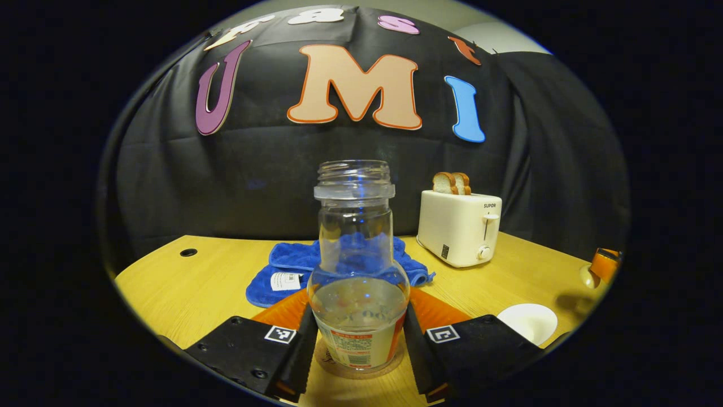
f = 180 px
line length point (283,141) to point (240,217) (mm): 247
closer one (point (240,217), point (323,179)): point (323,179)
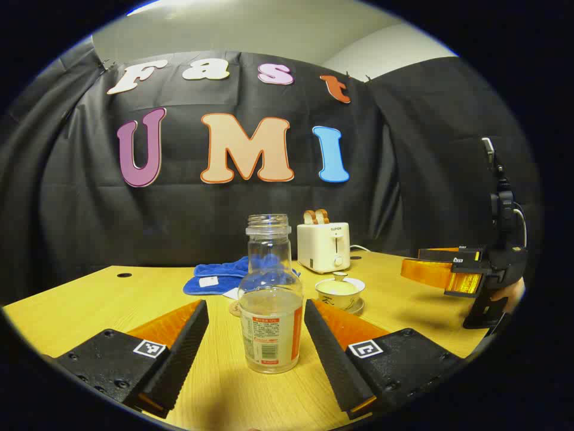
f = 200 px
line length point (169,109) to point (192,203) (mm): 457
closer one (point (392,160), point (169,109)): point (169,109)
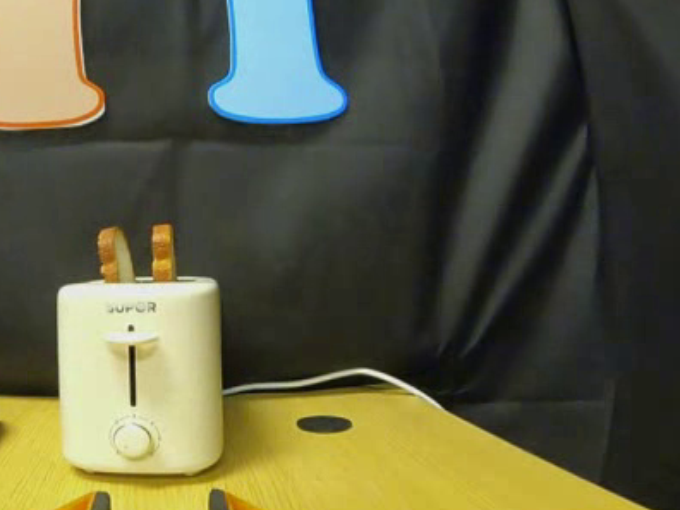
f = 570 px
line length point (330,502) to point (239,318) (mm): 335
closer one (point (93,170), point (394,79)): point (93,170)
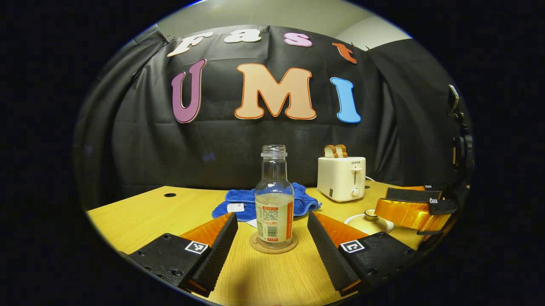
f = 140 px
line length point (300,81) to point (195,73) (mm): 457
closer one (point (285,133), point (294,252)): point (294,252)
